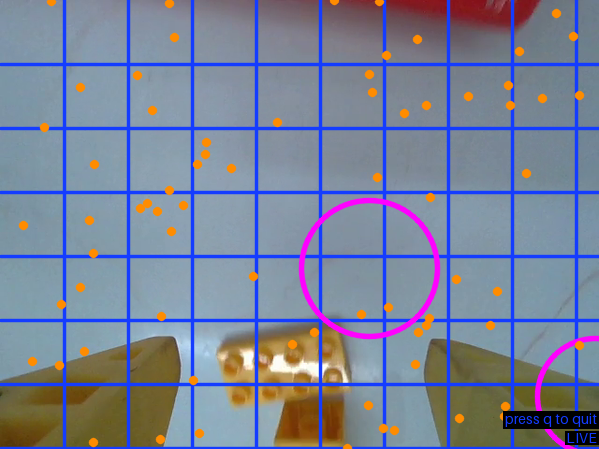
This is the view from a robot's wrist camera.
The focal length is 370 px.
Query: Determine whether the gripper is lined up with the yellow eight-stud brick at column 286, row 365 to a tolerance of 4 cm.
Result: no
